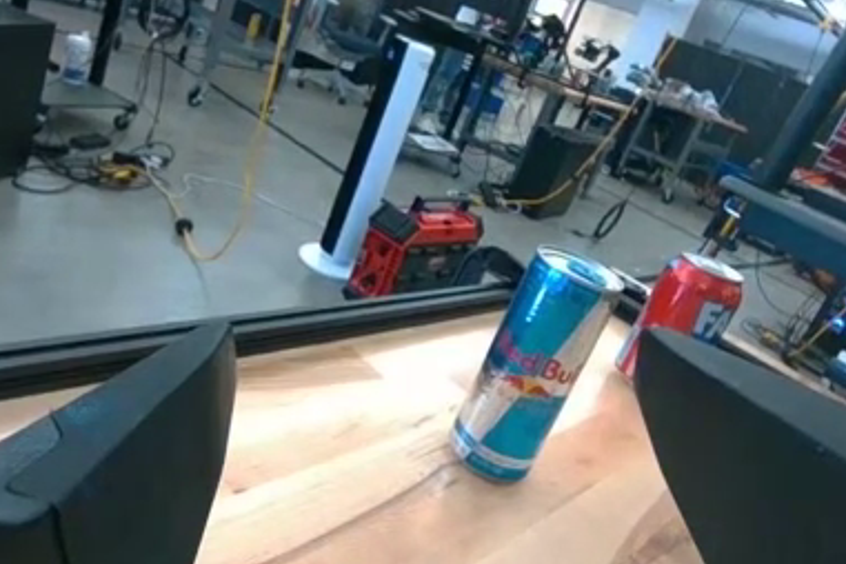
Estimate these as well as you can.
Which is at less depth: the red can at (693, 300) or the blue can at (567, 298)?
The blue can
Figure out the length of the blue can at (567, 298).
Around 5.4 inches
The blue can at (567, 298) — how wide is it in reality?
Around 1.9 inches
